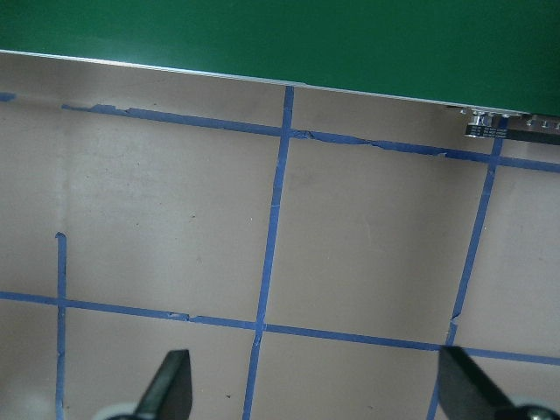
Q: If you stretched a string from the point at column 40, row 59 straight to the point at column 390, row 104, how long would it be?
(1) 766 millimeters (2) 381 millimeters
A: (2)
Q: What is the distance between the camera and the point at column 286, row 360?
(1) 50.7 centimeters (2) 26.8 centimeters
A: (1)
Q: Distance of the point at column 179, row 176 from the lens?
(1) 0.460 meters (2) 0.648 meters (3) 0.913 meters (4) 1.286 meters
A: (1)
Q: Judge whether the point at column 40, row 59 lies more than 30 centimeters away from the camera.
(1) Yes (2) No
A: (1)
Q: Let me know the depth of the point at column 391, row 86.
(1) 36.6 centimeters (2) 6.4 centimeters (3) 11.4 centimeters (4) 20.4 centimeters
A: (1)
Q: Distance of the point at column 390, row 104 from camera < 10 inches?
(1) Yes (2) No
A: (2)
